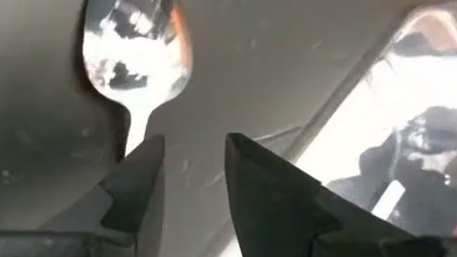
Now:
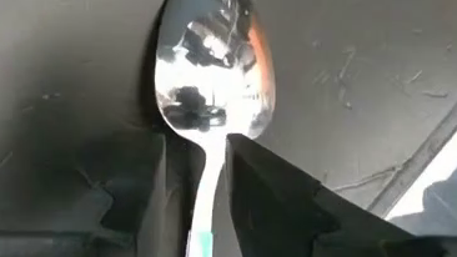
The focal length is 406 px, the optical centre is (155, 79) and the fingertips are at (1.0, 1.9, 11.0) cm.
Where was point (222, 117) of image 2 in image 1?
[144, 82]
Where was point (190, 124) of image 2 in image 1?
[116, 88]
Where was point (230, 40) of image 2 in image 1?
[154, 17]
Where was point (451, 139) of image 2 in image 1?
[349, 94]
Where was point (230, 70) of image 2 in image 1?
[153, 42]
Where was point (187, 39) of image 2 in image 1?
[115, 15]
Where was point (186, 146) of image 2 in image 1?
[115, 108]
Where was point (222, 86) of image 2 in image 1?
[147, 58]
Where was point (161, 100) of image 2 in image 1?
[90, 68]
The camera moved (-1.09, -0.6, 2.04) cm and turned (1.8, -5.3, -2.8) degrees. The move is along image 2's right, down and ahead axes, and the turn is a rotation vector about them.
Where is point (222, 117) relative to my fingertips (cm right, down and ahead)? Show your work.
Match in image 1: (144, 82)
Lens distortion: small
With the camera's turn undone = (144, 82) rotated by (-1.8, 5.3, 2.8) degrees = (181, 95)
Shift in x = 181 - 222 = -41 px
Pixels from centre = 181 - 155 = 26 px
Depth = (focal length * move right - pixels from centre * move ahead) / shift = (406 * (-1.09) - 26 * 2.04) / (-41) = (-442.54 - 53.04) / (-41) = -495.58 / (-41) = 12.1 cm
Right of the camera = (x - centre x) * depth / focal length = (222 - 155) * 12.1 / 406 = 2.0 cm
Down from the camera = (y - centre y) * depth / focal length = (117 - 79) * 12.1 / 406 = 1.1 cm
Offset = (right, down, depth) - fingertips = (2.0, 1.1, 12.1) - (1.0, 1.9, 11.0) = (1.0, -0.8, 1.1) cm
Between the fingers? maybe
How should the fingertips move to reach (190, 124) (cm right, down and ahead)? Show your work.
Match in image 1: (116, 88)
Lens distortion: small
With the camera's turn undone = (116, 88) rotated by (-1.8, 5.3, 2.8) degrees = (153, 100)
Shift in x = 153 - 190 = -37 px
Pixels from centre = 153 - 155 = -2 px
Depth = (focal length * move right - pixels from centre * move ahead) / shift = (406 * (-1.09) - (-2) * 2.04) / (-37) = (-442.54 - (-4.08)) / (-37) = -438.46 / (-37) = 11.9 cm
Right of the camera = (x - centre x) * depth / focal length = (190 - 155) * 11.9 / 406 = 1.0 cm
Down from the camera = (y - centre y) * depth / focal length = (124 - 79) * 11.9 / 406 = 1.3 cm
Offset = (right, down, depth) - fingertips = (1.0, 1.3, 11.9) - (1.0, 1.9, 11.0) = (0.0, -0.6, 0.9) cm
Between the fingers? maybe
